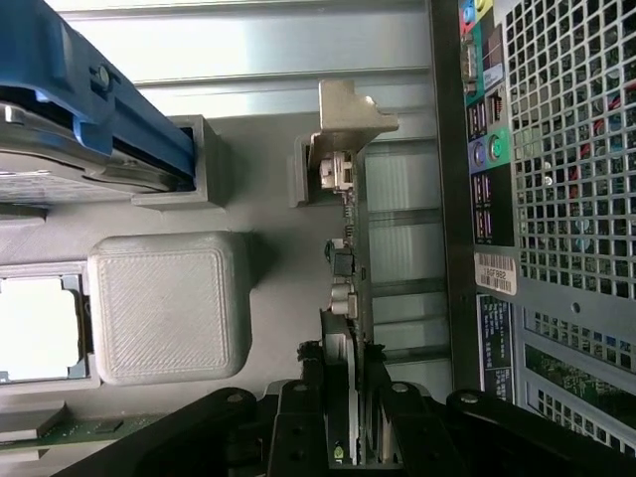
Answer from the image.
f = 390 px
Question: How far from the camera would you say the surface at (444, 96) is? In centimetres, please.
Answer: 20

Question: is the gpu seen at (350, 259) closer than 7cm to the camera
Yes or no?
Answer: no

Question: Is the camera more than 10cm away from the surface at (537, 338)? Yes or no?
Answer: yes

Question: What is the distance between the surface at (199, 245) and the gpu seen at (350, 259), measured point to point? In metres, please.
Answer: 0.08

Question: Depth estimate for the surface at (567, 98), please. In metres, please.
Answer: 0.13

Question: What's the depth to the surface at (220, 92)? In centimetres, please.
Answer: 21

